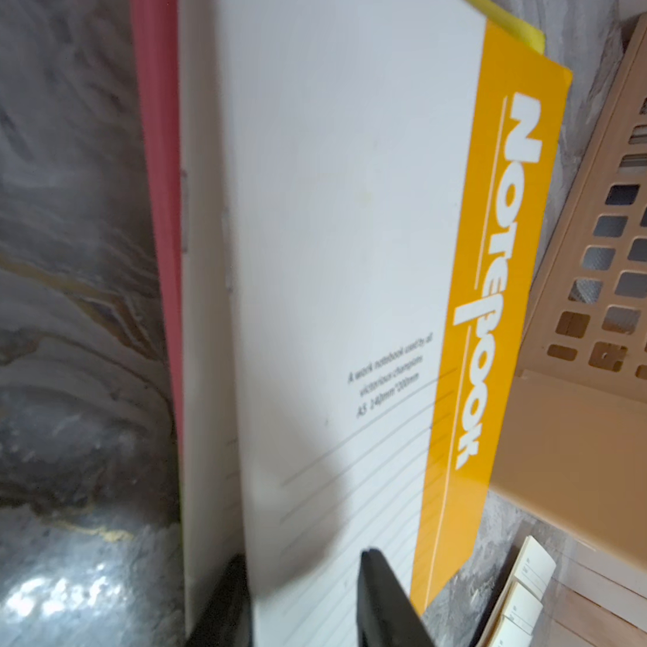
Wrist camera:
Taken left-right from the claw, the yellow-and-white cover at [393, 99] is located 17 mm to the right.
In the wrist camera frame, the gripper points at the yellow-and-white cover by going up.
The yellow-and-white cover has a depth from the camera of 80 mm.
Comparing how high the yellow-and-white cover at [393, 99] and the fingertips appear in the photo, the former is higher.
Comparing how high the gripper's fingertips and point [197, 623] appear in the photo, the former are higher.
